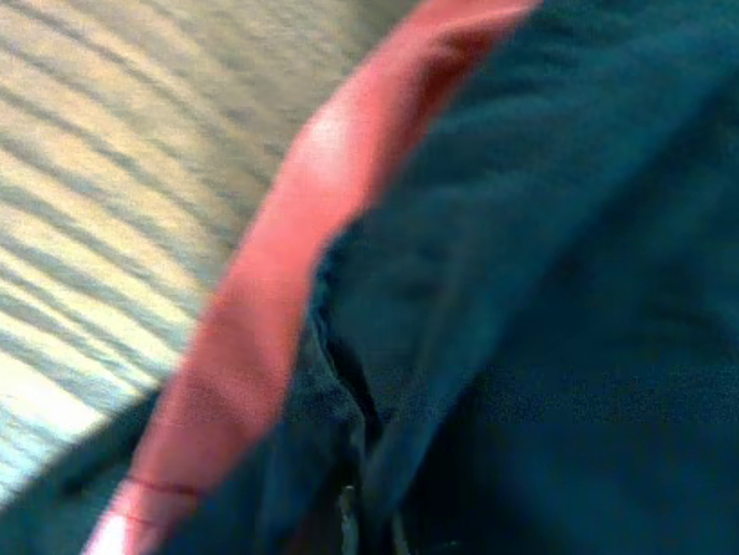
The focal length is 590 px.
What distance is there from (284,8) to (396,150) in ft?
0.197

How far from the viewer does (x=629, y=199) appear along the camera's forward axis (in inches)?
4.84

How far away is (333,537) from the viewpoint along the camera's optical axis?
6.8 cm

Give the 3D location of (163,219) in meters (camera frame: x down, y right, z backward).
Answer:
(-0.014, -0.049, -0.140)

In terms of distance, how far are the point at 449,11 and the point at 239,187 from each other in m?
0.063

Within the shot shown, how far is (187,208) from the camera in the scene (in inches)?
5.56

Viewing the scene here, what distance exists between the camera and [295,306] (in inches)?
4.61

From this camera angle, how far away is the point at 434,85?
0.124 metres

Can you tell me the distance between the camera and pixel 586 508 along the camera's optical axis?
0.116 m

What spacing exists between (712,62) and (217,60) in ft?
0.378

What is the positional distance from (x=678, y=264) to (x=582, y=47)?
1.99 inches

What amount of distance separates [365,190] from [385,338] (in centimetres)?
3.1

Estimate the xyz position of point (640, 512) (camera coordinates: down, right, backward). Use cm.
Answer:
(4.8, 5.5, -11.7)

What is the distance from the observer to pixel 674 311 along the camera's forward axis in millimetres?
124

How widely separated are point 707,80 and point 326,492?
0.117m

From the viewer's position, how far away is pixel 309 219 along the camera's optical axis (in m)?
0.120

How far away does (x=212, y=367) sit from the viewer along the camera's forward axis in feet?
0.386

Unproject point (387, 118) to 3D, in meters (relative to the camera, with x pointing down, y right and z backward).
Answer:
(-0.033, 0.004, -0.122)

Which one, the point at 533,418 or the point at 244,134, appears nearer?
the point at 533,418

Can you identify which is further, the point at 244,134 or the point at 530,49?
the point at 244,134

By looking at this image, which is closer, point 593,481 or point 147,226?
point 593,481
